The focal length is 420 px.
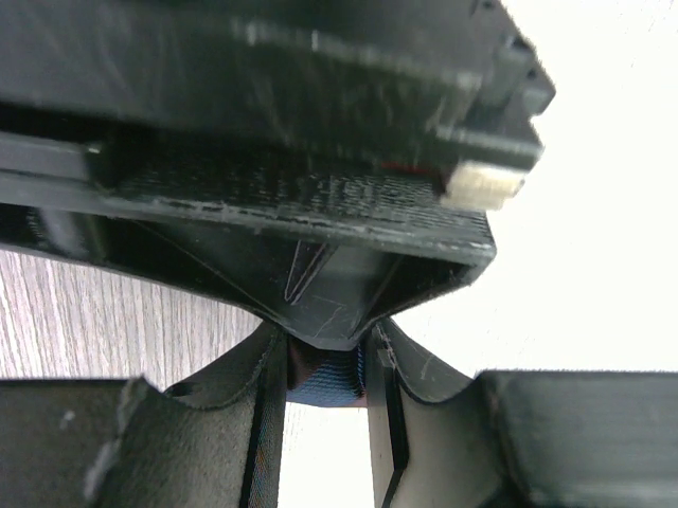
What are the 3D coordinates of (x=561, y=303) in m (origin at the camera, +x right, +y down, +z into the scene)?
(0.092, 0.019, 0.172)

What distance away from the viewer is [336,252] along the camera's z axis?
0.088 meters

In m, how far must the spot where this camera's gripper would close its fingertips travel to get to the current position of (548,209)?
0.088

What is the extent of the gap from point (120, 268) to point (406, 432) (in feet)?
0.183

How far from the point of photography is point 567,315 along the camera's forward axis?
6.87 inches

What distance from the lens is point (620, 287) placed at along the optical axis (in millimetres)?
171

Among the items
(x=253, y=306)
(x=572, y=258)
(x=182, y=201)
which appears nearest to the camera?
(x=182, y=201)

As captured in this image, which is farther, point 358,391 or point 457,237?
point 358,391

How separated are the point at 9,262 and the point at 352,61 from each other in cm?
15.8

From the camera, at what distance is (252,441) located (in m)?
0.062

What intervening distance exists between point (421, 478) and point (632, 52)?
14.6 centimetres

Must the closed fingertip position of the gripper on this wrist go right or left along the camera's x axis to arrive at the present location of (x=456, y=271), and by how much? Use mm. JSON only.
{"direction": "right", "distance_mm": 23}

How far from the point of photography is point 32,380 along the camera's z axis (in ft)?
0.112

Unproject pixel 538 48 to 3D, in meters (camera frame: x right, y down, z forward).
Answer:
(0.062, -0.065, 0.129)

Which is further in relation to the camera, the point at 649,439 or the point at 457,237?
the point at 457,237

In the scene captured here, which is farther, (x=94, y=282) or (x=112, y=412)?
(x=94, y=282)

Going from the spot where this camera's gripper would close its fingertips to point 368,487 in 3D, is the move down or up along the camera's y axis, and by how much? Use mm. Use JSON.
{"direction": "down", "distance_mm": 99}

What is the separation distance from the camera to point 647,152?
0.147 metres

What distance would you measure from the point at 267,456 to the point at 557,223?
0.134 metres

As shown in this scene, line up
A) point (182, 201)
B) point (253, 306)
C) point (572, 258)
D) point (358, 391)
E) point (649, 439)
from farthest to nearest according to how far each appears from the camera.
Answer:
point (572, 258) > point (358, 391) > point (253, 306) > point (182, 201) > point (649, 439)

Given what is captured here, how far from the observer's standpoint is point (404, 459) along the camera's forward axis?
63 millimetres

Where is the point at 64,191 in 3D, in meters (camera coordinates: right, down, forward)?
(-0.034, -0.008, 0.051)

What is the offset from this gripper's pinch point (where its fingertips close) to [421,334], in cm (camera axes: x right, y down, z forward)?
(3.7, 1.4, 2.2)

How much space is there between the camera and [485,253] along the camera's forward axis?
2.41 inches

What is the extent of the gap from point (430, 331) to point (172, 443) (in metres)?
0.144

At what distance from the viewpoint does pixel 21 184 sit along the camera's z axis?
0.050m
